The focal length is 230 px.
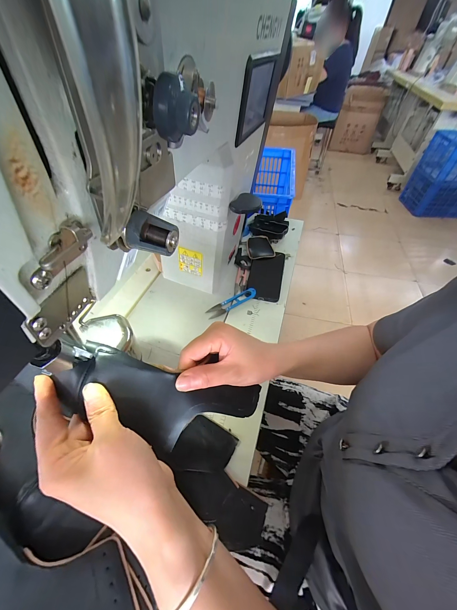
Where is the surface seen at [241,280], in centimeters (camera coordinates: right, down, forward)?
(3.2, -5.7, 54.2)

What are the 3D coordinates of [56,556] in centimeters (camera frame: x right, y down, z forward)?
(-16.5, 24.1, 22.1)

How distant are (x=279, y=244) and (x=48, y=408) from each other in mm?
578

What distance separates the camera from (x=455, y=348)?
197mm

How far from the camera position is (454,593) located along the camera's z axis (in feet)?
0.42

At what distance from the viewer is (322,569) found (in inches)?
12.07

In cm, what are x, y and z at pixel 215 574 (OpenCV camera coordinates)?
(-1.0, 20.3, 17.3)

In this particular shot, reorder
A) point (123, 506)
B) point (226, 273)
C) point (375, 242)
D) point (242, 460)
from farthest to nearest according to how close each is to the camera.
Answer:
point (375, 242) → point (226, 273) → point (242, 460) → point (123, 506)

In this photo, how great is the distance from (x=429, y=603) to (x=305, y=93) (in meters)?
2.69

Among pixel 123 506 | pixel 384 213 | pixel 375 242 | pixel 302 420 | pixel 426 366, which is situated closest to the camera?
pixel 123 506

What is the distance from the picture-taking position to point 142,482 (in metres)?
0.16

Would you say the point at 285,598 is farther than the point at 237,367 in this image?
Yes

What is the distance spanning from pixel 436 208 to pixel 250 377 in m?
2.67

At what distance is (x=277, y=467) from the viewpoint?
1.649ft

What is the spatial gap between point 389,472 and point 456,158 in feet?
8.32

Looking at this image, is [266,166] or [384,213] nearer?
[266,166]

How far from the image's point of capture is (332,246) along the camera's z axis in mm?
1872

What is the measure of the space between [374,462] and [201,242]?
1.211 ft

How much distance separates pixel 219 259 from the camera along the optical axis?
0.44m

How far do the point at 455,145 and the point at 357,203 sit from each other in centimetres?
73.5

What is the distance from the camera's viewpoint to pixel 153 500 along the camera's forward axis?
16.0cm

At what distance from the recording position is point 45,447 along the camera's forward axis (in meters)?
0.17

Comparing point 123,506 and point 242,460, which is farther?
point 242,460
